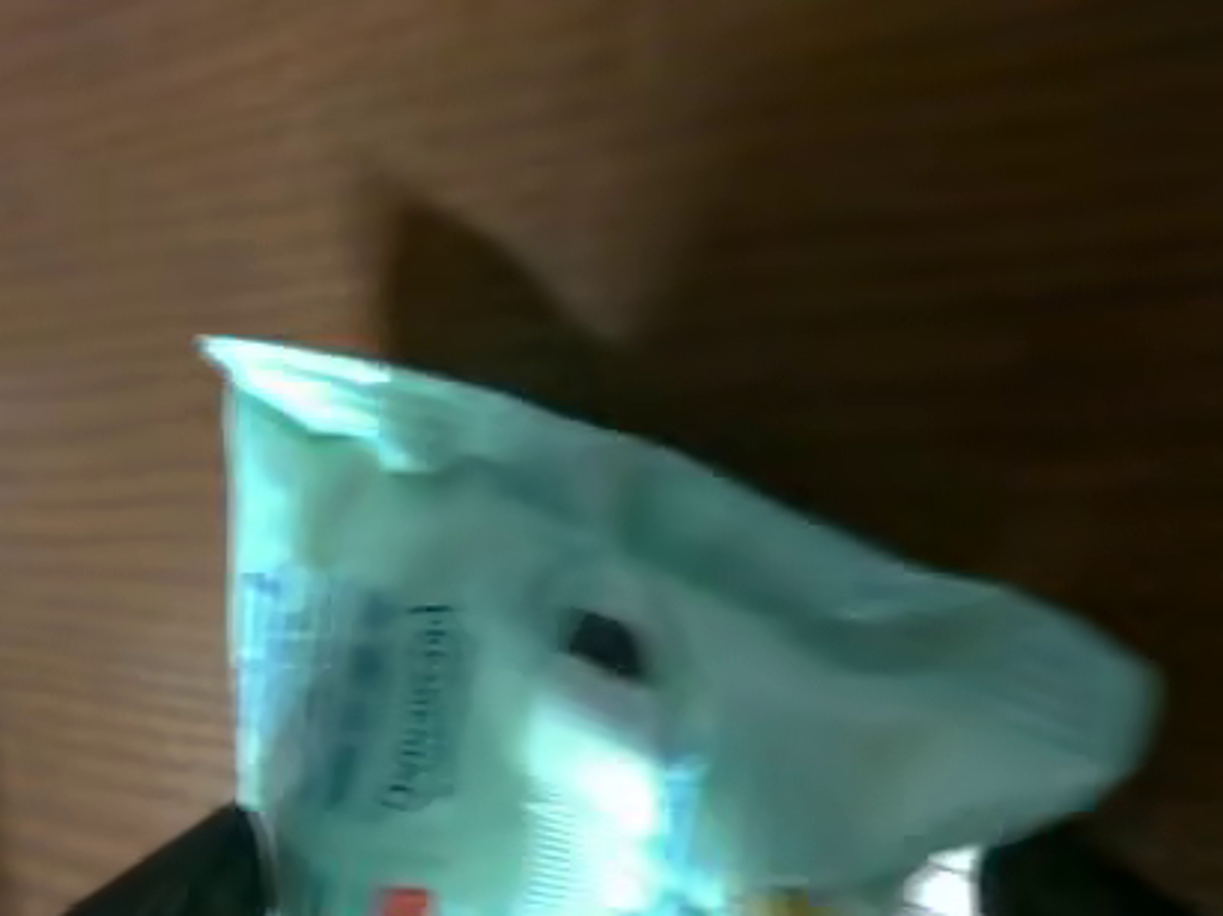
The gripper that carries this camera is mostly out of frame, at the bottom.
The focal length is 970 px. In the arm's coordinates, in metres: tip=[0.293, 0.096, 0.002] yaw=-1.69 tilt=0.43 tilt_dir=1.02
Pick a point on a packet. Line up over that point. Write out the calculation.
Packet: pixel (633, 717)
Spot straight below the gripper: (606, 888)
Gap right in the picture ≈ 0.006 m
Gap up in the picture ≈ 0.024 m
Picture right, in the arm's axes = (cos(yaw), sin(yaw)) = (cos(-1.69), sin(-1.69)) = (-0.119, -0.993)
Picture up, in the arm's axes = (-sin(yaw), cos(yaw)) = (0.993, -0.119)
Move = gap right * picture right + gap up * picture up = 0.006 * (-0.119, -0.993) + 0.024 * (0.993, -0.119) = (0.023, -0.009) m
New position = tip + move = (0.293, 0.096) + (0.023, -0.009) = (0.316, 0.087) m
Length of the move = sqrt(0.023^2 + (-0.009)^2) = 0.025 m
Lined up to begin with (within 0.02 m)? 0.025 >= 0.02, so no
